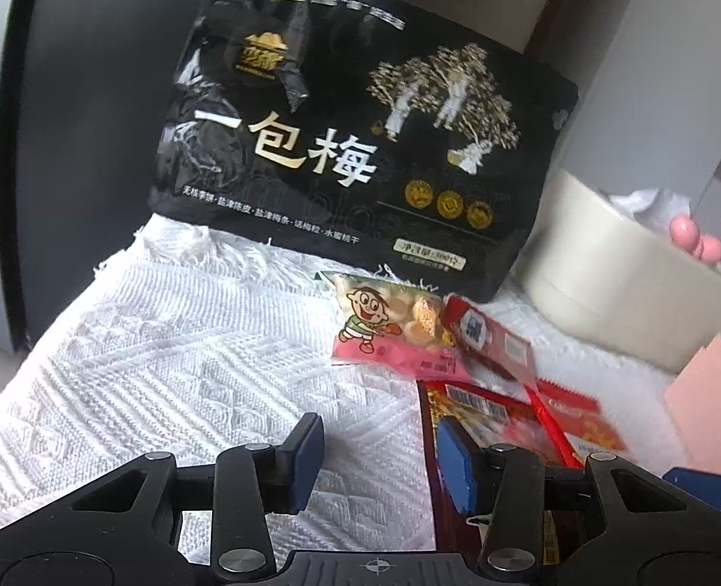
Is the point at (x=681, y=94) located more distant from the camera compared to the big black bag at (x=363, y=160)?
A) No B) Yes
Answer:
B
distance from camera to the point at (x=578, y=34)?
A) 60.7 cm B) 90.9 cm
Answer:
B
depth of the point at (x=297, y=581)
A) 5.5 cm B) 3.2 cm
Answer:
A
